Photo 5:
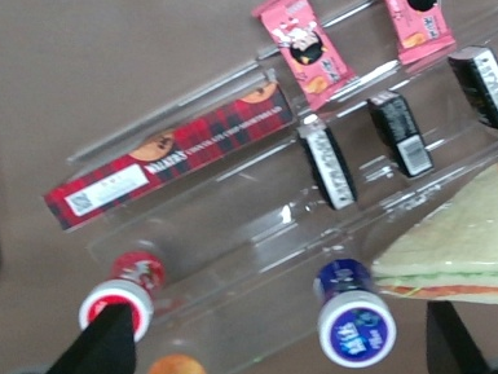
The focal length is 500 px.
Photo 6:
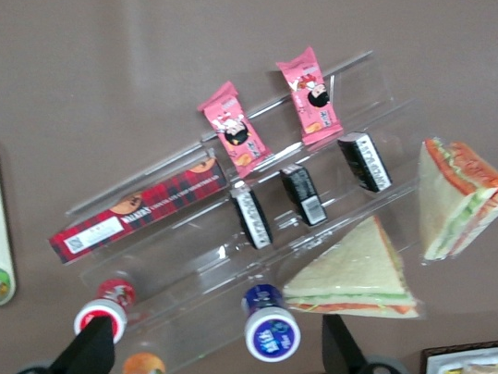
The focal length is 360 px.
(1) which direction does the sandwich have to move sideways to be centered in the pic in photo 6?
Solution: Left
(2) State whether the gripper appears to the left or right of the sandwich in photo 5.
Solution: Left
